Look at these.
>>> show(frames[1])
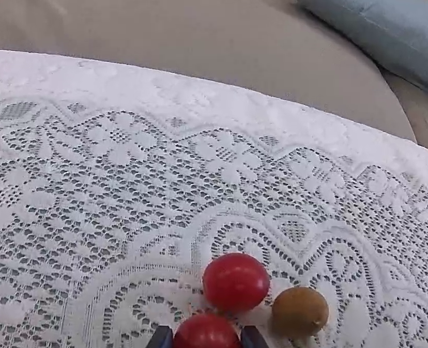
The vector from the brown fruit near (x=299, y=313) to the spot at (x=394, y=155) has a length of 262 mm.
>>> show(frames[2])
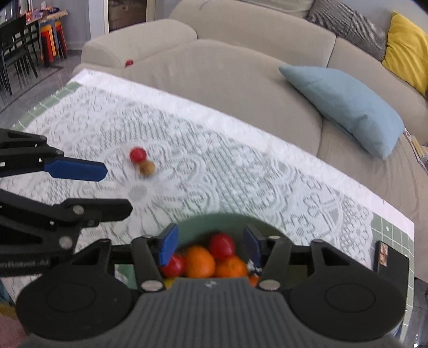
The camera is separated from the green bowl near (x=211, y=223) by 228 mm.
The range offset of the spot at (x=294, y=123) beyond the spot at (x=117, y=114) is 82 mm.
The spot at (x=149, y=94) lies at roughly 496 mm from the camera.
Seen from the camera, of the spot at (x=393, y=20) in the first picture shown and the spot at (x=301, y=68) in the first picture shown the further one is the spot at (x=393, y=20) in the first picture shown.
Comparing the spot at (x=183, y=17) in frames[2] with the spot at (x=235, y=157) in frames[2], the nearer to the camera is the spot at (x=235, y=157) in frames[2].
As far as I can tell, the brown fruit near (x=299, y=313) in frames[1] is 175 mm from the camera.
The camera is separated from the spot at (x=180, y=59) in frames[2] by 651 mm.
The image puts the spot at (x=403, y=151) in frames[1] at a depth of 390 mm.
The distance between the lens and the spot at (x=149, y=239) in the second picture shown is 101 mm.
